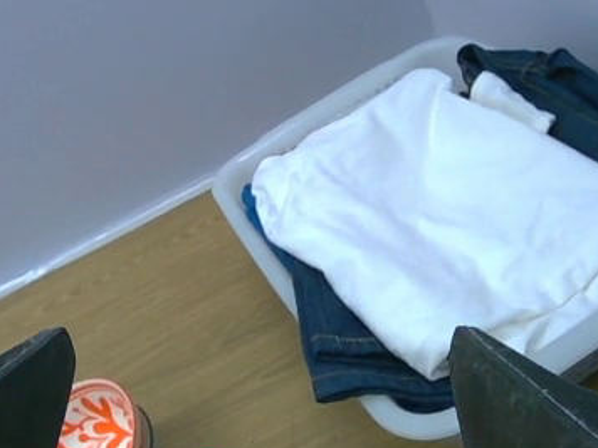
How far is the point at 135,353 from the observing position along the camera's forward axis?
2.015 feet

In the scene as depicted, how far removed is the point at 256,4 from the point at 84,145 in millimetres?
244

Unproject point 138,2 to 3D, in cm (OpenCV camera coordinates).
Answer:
(-16.3, -22.4, 67.4)

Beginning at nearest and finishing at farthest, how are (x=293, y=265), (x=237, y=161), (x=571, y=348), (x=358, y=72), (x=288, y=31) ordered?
1. (x=571, y=348)
2. (x=293, y=265)
3. (x=237, y=161)
4. (x=288, y=31)
5. (x=358, y=72)

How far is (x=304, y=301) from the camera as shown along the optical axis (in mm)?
406

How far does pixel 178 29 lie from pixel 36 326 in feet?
1.165

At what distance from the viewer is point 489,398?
0.120 meters

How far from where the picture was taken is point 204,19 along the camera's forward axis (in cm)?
70.4

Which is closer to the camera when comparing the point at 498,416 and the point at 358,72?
the point at 498,416

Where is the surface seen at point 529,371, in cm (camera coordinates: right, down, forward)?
(3.9, 2.5, 11.2)

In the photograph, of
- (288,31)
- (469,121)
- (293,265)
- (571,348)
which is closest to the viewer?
(571,348)

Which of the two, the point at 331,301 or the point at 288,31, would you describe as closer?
the point at 331,301

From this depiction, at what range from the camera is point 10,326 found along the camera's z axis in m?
0.724

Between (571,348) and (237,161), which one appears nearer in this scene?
(571,348)

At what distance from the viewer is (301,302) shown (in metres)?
0.408

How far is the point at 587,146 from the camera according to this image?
449 millimetres

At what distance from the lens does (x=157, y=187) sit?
2.604 feet

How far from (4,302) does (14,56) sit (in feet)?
0.940

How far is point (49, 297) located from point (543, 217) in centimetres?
54.5

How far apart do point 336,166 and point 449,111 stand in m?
0.102

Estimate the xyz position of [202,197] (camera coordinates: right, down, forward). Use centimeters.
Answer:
(-11.3, -3.1, 77.0)

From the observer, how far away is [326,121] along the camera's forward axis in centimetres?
60.4

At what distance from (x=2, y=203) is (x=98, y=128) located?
143 mm
